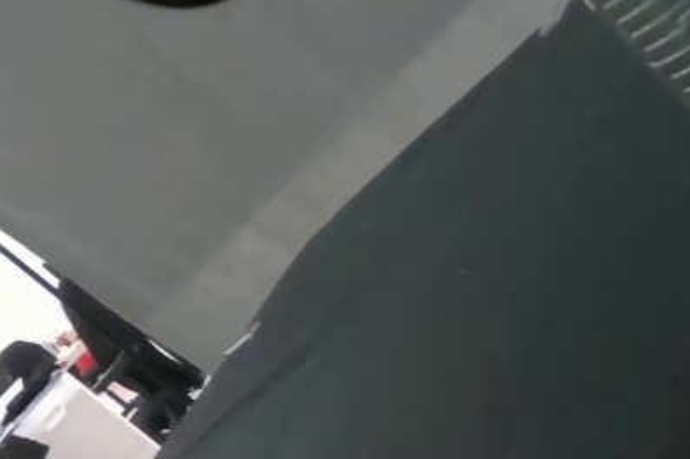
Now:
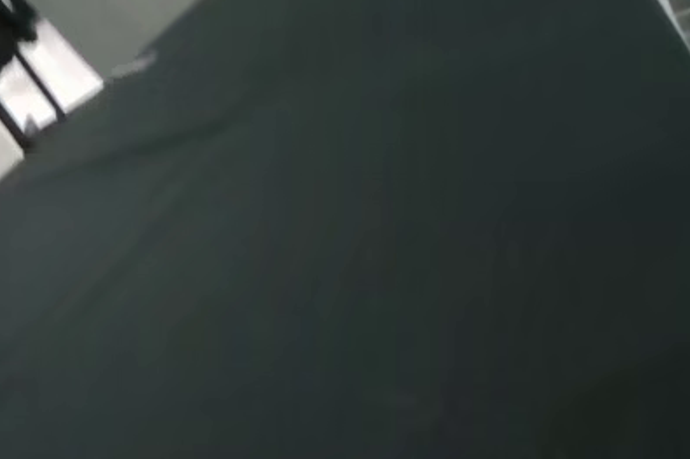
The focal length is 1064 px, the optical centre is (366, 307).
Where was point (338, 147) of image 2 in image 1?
[414, 313]
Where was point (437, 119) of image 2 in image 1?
[500, 245]
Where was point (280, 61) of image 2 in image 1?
[359, 273]
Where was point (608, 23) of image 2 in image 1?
[645, 90]
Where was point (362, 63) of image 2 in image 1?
[428, 237]
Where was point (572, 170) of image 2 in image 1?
[637, 220]
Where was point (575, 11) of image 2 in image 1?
[612, 98]
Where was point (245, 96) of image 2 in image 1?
[331, 314]
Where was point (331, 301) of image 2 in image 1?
[421, 449]
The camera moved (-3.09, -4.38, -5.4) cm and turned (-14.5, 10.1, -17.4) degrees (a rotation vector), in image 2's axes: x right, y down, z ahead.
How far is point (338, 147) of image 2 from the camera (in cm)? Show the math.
In image 1: (414, 313)
Lens distortion: small
Corrected for the turn = (414, 313) rotated by (14.5, -10.1, 17.4) degrees = (264, 26)
Disparity in y = 26 - 147 = -121 px
Pixels from centre = 26 - 307 = -281 px
Depth = (focal length * move down - pixels from centre * move ahead) / disparity = (1064 * (-4.38) - (-281) * (-5.4)) / (-121) = (-4660.32 - 1517.4) / (-121) = -6177.72 / (-121) = 51.1 cm
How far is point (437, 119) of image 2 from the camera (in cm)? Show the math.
In image 1: (500, 245)
Lens distortion: small
Corrected for the turn = (500, 245) rotated by (14.5, -10.1, 17.4) degrees = (370, -13)
Disparity in y = -13 - 119 = -132 px
Pixels from centre = -13 - 307 = -320 px
Depth = (focal length * move down - pixels from centre * move ahead) / disparity = (1064 * (-4.38) - (-320) * (-5.4)) / (-132) = (-4660.32 - 1728) / (-132) = -6388.32 / (-132) = 48.4 cm
